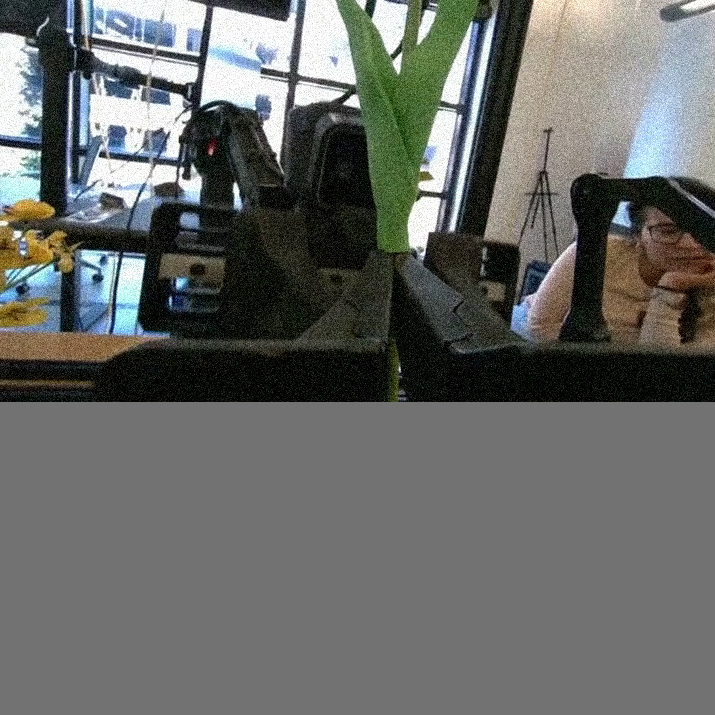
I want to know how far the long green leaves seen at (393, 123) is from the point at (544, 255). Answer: 358cm
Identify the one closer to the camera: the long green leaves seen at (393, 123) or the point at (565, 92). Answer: The long green leaves seen at (393, 123)
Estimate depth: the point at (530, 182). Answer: 316cm
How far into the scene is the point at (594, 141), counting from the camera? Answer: 301cm
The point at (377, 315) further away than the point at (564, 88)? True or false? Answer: False
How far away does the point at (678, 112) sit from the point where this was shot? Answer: 252cm
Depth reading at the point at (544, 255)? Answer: 325cm
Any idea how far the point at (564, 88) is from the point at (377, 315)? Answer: 348cm
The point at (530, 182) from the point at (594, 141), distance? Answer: 61cm
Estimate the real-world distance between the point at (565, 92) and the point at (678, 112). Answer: 75cm
